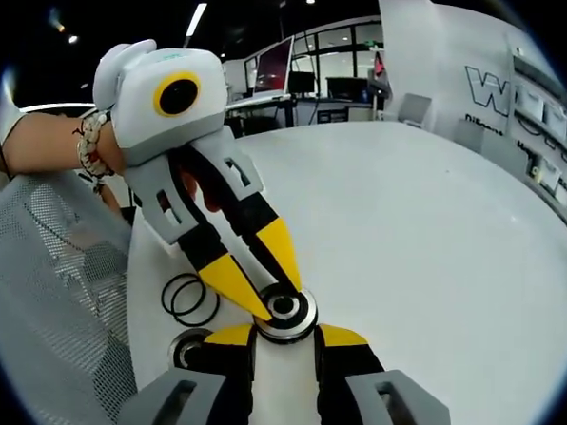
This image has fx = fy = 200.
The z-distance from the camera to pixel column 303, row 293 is 122 mm.
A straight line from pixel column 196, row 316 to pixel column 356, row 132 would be 648 mm long.
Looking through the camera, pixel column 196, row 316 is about 128 mm away.
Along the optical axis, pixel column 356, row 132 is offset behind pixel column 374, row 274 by 438 mm.
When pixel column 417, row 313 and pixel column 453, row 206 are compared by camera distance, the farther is pixel column 453, row 206.
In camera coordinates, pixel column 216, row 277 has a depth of 100 mm.
